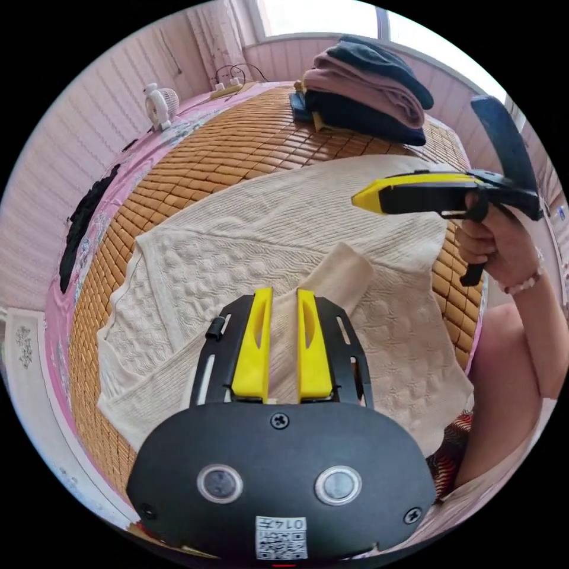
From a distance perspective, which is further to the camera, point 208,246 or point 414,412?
point 208,246

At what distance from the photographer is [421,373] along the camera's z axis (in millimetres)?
137

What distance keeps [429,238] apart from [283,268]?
20.8cm

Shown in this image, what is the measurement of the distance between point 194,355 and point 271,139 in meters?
0.44

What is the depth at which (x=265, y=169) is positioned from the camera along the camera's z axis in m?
0.26

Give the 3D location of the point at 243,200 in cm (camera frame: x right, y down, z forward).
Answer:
(-6.6, -13.8, 23.0)

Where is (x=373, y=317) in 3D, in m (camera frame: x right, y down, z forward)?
(0.092, 0.029, 0.161)

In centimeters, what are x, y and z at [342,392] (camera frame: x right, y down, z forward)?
(2.3, 4.2, 5.9)

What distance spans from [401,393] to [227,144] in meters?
0.57

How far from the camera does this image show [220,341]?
0.08 m

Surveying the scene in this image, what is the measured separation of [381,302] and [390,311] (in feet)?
0.05

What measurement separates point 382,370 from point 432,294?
107mm

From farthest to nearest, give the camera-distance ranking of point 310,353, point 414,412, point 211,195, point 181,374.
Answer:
point 211,195, point 181,374, point 414,412, point 310,353

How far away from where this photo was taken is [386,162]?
0.745 ft

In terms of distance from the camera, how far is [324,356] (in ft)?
0.24

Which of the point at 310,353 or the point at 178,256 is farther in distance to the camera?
the point at 178,256

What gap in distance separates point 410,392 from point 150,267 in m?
0.41

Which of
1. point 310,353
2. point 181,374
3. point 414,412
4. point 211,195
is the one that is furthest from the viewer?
point 211,195

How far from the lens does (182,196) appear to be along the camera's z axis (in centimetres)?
27.4

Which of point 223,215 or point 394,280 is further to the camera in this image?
point 223,215

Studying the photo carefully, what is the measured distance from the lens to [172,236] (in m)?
0.23

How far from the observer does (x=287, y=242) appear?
0.650ft

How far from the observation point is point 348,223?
19.3cm
